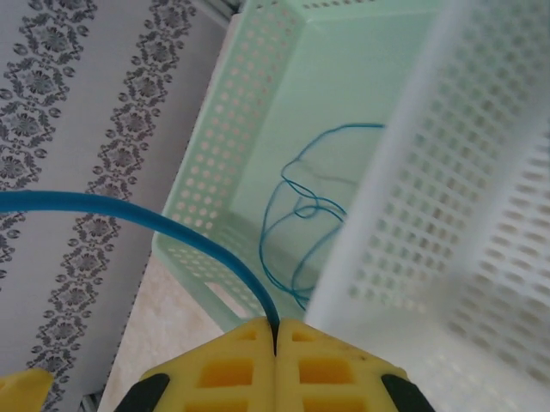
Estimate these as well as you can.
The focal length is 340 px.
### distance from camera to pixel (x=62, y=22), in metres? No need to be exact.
approximately 0.44 metres

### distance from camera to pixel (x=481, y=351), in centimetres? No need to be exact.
approximately 22 centimetres

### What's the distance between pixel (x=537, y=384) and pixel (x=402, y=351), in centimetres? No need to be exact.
approximately 7 centimetres

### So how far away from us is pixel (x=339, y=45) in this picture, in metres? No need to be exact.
approximately 0.36 metres

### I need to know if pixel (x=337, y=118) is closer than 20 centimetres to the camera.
no

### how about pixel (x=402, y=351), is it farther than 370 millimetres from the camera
no

